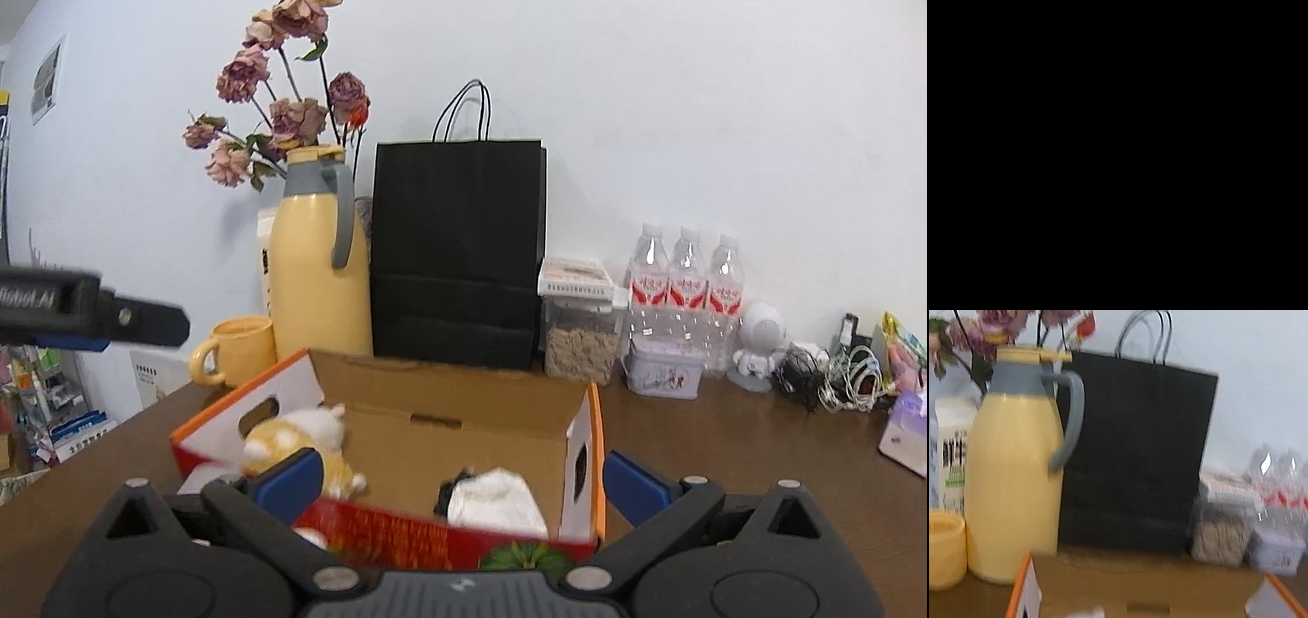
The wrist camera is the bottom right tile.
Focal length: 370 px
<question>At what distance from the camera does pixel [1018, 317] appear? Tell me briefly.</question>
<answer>The z-distance from the camera to pixel [1018, 317] is 456 millimeters.</answer>
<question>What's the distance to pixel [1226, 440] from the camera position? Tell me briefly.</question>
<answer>In this image, the depth of pixel [1226, 440] is roughly 711 millimeters.</answer>
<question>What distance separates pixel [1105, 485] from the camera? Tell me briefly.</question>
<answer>The distance between the lens and pixel [1105, 485] is 603 millimeters.</answer>
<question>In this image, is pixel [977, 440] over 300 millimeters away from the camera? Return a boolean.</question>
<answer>true</answer>
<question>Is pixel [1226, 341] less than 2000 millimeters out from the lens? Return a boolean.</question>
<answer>true</answer>
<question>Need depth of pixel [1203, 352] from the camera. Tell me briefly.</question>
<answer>Pixel [1203, 352] has a depth from the camera of 670 millimeters.</answer>
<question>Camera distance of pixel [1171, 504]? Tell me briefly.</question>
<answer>Along the camera's viewing axis, pixel [1171, 504] is 609 millimeters out.</answer>
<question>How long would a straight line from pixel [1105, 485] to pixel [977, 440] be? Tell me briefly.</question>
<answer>From pixel [1105, 485] to pixel [977, 440] it is 237 millimeters.</answer>
